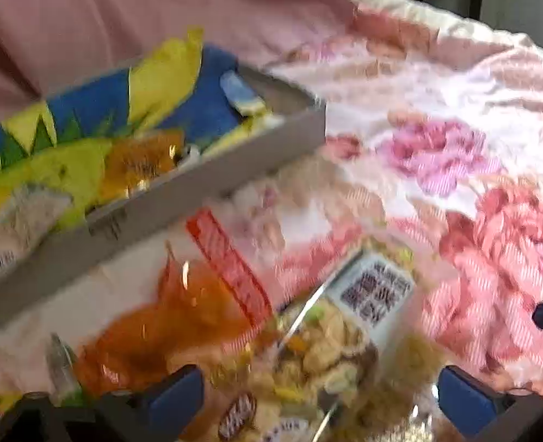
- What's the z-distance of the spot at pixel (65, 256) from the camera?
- 212 millimetres
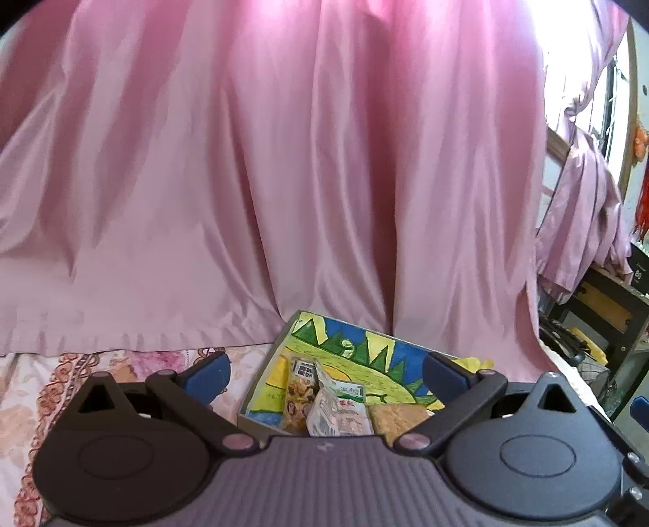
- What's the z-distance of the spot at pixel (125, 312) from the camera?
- 375 millimetres
